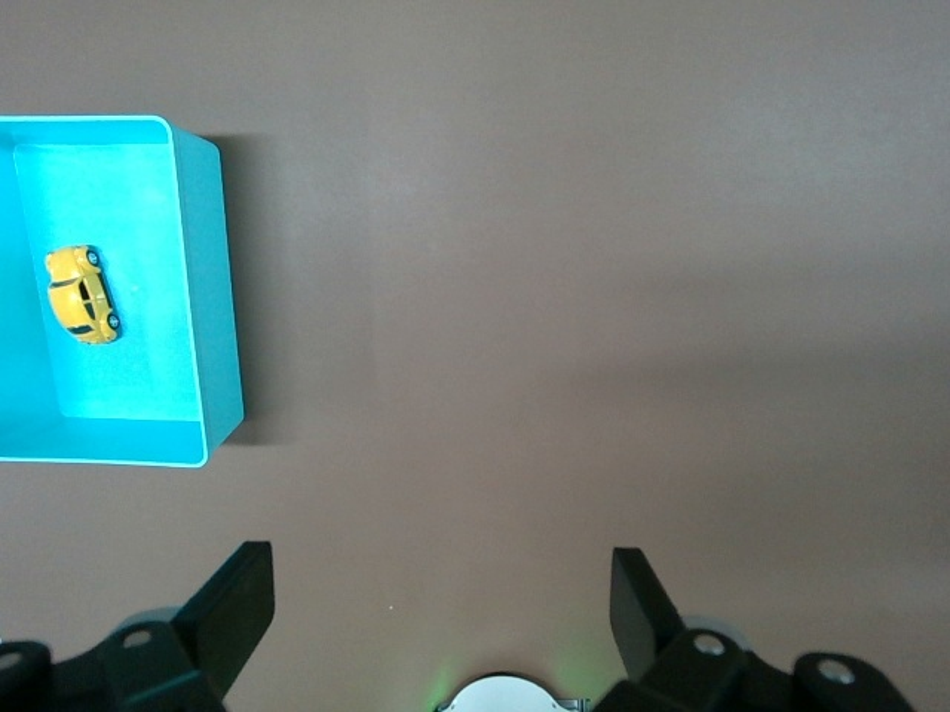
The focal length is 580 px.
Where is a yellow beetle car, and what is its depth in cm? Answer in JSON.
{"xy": [80, 303], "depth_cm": 59.4}
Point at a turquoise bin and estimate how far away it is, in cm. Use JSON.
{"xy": [126, 186], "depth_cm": 59.7}
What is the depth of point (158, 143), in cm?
58.2
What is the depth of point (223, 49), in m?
0.558
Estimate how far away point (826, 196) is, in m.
0.557
